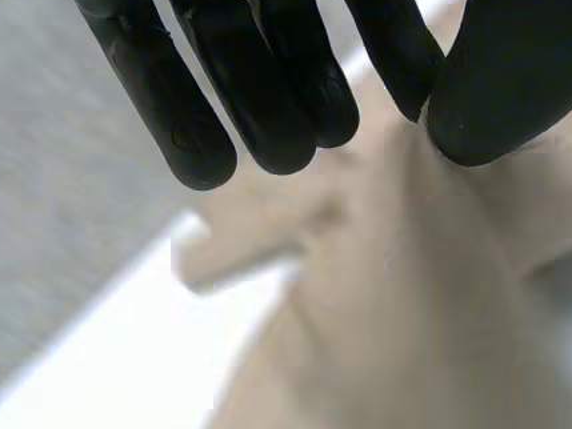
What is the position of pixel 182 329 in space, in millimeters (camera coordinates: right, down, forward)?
(-83, 93, 441)

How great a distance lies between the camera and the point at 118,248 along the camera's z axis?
67.0 cm

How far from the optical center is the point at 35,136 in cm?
61.4

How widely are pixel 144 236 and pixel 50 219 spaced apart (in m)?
0.108

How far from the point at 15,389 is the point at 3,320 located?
7.8 cm

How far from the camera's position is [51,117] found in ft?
2.022

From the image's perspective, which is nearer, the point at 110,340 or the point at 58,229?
the point at 110,340

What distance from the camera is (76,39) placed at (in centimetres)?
61.1

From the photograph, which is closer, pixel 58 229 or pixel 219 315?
pixel 219 315

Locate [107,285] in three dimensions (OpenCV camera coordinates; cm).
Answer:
(-21.6, 8.6, 67.3)

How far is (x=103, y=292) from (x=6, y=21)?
12.82 inches

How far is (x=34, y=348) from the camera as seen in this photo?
25.75 inches

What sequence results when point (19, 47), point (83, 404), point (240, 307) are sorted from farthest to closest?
point (19, 47)
point (83, 404)
point (240, 307)

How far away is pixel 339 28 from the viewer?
2.397 ft

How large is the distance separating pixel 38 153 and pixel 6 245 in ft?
0.357

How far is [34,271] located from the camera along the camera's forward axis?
2.098 ft

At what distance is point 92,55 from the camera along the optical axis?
0.620 meters
